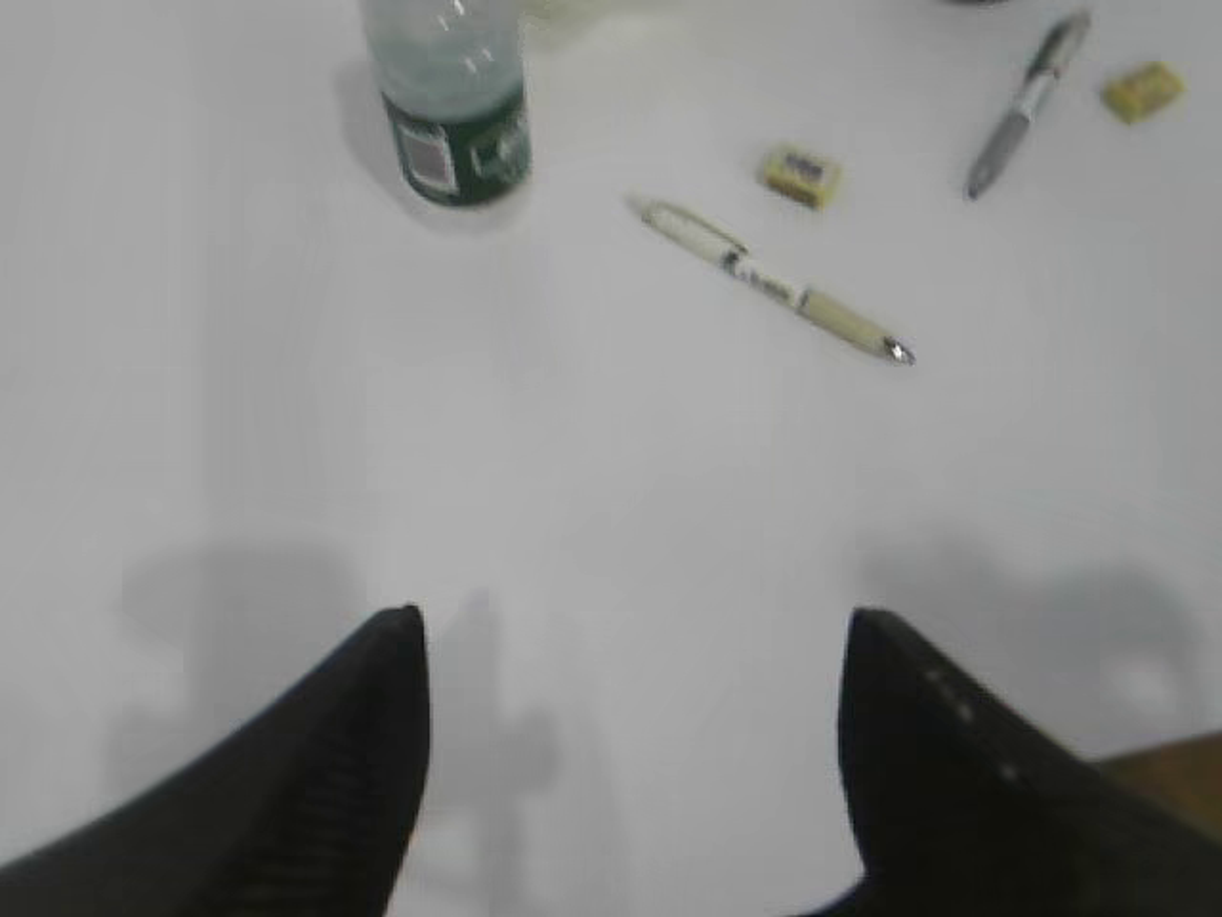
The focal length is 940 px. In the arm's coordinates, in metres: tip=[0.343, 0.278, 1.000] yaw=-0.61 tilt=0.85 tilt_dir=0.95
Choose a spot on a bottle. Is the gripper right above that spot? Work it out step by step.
Bottle: at (447, 56)
Going straight down, the gripper lands at: (612, 842)
Error right in the image ~ -0.064 m
Error up in the image ~ 0.255 m
Image right, in the arm's axes = (cos(yaw), sin(yaw)) = (cos(-0.61), sin(-0.61)) = (0.820, -0.573)
Image up, in the arm's axes = (-sin(yaw), cos(yaw)) = (0.573, 0.820)
Move = error right * image right + error up * image up = -0.064 * (0.820, -0.573) + 0.255 * (0.573, 0.820) = (0.094, 0.246) m
Target = tip + move = (0.343, 0.278) + (0.094, 0.246) = (0.437, 0.524) m
Length of the move = sqrt(0.094**2 + 0.246**2) = 0.263 m
Lined up (within 0.02 m)? 0.263 >= 0.02, so no
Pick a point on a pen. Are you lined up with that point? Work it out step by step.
Pen: at (673, 220)
Going straight down, the gripper lands at: (612, 842)
Error right in the image ~ 0.026 m
Error up in the image ~ 0.265 m
Image right, in the arm's axes = (cos(yaw), sin(yaw)) = (cos(-0.61), sin(-0.61)) = (0.820, -0.573)
Image up, in the arm's axes = (-sin(yaw), cos(yaw)) = (0.573, 0.820)
Move = error right * image right + error up * image up = 0.026 * (0.820, -0.573) + 0.265 * (0.573, 0.820) = (0.173, 0.202) m
Target = tip + move = (0.343, 0.278) + (0.173, 0.202) = (0.516, 0.480) m
Length of the move = sqrt(0.173**2 + 0.202**2) = 0.266 m
Lined up (within 0.02 m)? 0.266 >= 0.02, so no
